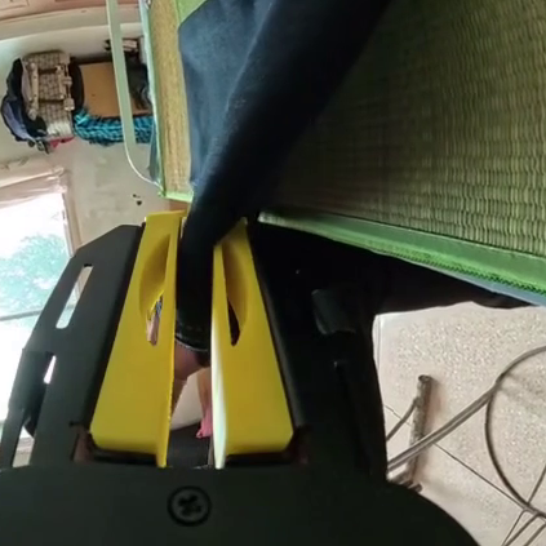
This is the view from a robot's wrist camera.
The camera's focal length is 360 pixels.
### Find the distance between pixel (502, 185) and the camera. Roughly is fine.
Looks like 20 cm.

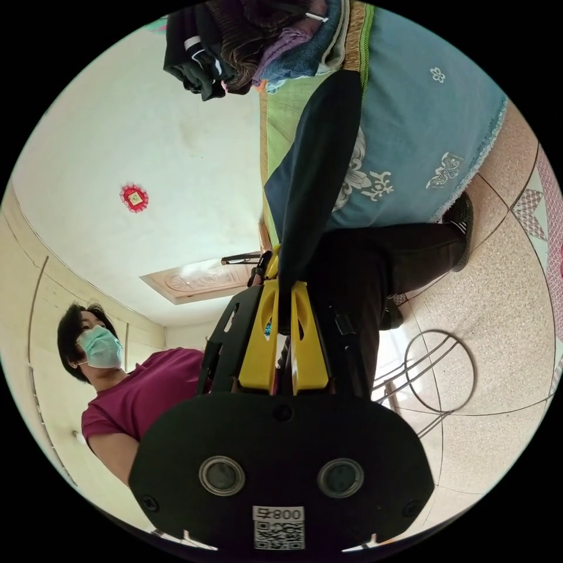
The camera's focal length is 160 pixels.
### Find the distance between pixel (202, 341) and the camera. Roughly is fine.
Looks like 390 cm.

